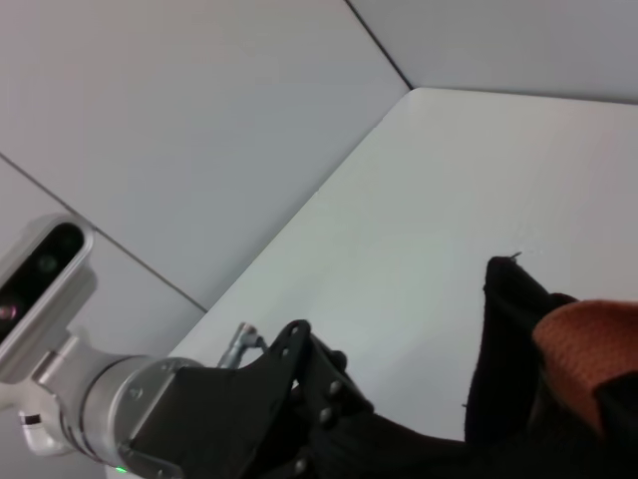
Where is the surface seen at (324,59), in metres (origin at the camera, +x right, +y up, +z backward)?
(-0.002, 0.230, -0.768)

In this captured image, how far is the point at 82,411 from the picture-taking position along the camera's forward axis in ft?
0.989

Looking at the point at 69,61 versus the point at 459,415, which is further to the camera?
the point at 69,61

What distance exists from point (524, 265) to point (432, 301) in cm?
8.4

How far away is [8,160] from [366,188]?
15.59 inches

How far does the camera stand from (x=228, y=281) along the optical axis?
2.652 ft

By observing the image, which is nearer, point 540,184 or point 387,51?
point 540,184

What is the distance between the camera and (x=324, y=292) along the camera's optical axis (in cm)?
63.5

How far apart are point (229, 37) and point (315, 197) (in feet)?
0.722

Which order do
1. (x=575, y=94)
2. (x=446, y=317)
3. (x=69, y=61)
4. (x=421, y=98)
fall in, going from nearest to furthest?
(x=446, y=317) → (x=575, y=94) → (x=69, y=61) → (x=421, y=98)

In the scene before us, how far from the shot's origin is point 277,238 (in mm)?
785

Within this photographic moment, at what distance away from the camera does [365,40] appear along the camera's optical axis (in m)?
0.783

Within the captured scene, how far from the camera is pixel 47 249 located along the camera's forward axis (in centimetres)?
29.1

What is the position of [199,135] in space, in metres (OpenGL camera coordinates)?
(-0.153, 0.128, -0.735)

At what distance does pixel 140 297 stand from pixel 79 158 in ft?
0.624

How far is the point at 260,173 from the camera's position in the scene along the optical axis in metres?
0.782

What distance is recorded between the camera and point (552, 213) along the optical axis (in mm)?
490

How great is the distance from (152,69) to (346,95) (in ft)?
0.813

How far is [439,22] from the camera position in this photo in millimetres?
646

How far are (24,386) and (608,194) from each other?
41.5cm

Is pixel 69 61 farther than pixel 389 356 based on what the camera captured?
Yes

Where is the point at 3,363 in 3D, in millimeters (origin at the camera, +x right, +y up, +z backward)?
(-146, -56, -276)

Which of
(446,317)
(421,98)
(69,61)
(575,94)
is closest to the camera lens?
(446,317)
